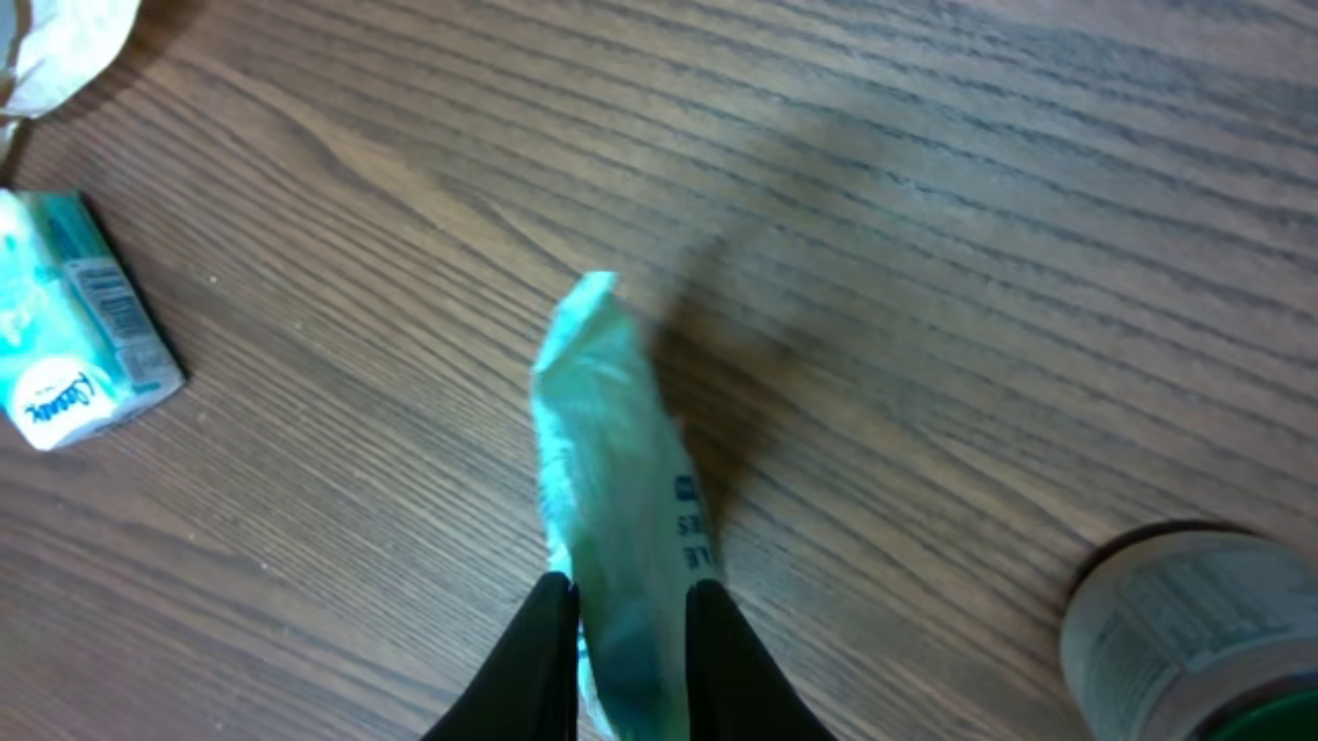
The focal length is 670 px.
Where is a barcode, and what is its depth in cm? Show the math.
Location: (108, 291)
Edge pixels: (94, 268), (132, 338)
Size in the image = √((132 - 94)² + (338 - 268)²) = 80 px
Real size ≈ 2.6 cm
Distance from the camera = focal length × real size / size in the image = 670 × 2.6 / 80 = 21.8 cm
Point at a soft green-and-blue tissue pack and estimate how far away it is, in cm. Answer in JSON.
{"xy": [89, 369], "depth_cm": 21.3}
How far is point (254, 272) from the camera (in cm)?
22.1
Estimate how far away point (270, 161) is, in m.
0.211
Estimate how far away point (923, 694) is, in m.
0.197
